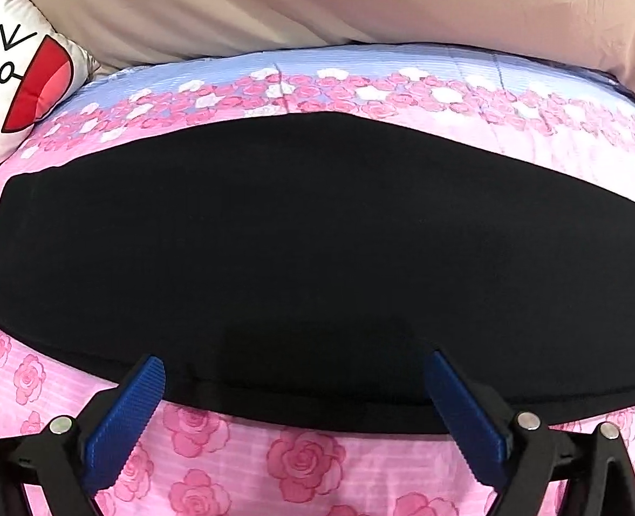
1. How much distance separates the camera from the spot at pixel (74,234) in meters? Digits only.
0.205
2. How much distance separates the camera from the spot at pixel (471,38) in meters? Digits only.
0.361
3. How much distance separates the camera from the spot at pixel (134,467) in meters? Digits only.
0.128
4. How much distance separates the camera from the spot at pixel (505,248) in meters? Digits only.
0.187
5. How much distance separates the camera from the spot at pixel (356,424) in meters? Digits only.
0.140
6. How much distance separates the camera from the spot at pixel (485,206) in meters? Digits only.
0.206
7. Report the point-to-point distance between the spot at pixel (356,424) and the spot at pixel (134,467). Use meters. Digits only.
0.118
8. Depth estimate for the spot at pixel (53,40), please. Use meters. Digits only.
0.353
